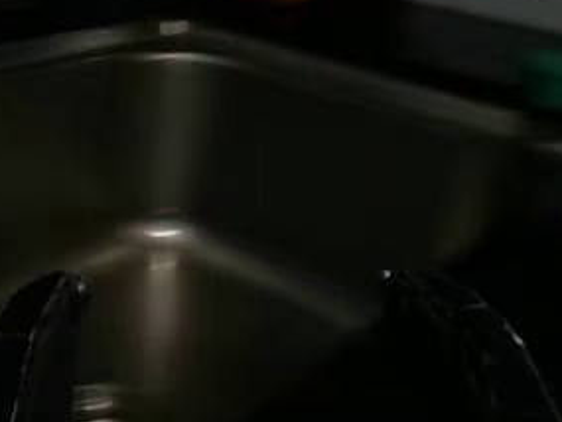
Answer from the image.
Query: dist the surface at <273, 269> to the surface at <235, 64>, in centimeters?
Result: ~17 cm.
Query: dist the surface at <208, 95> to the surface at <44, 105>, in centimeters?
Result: ~14 cm.
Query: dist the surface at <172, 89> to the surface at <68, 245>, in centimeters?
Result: ~15 cm.
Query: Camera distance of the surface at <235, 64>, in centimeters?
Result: ~65 cm.
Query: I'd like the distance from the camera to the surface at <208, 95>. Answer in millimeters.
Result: ~656 mm.
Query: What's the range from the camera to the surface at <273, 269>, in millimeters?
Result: ~666 mm.
